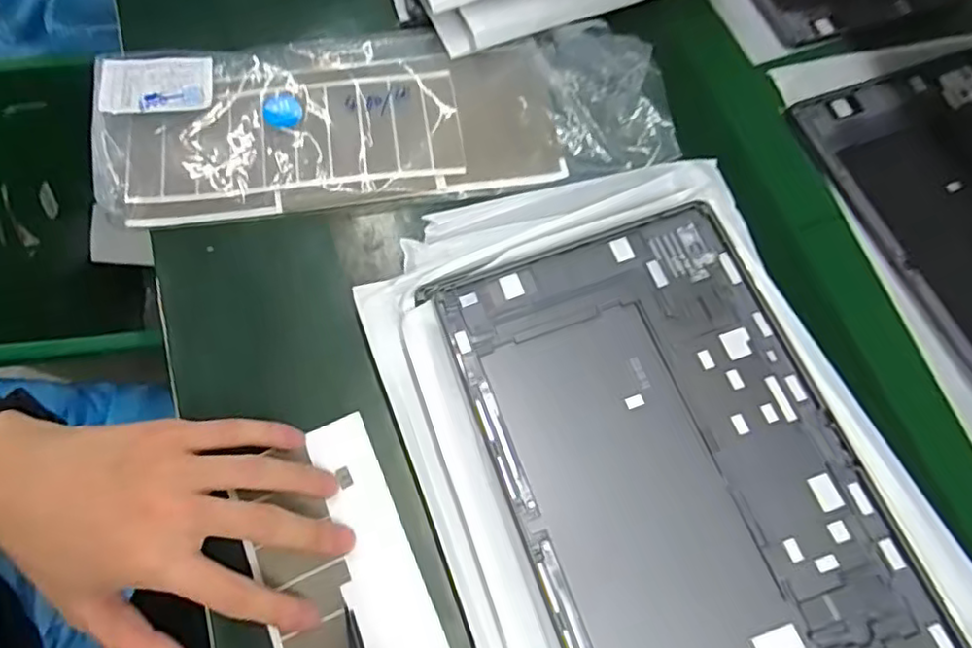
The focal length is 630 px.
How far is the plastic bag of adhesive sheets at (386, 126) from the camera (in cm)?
42.4
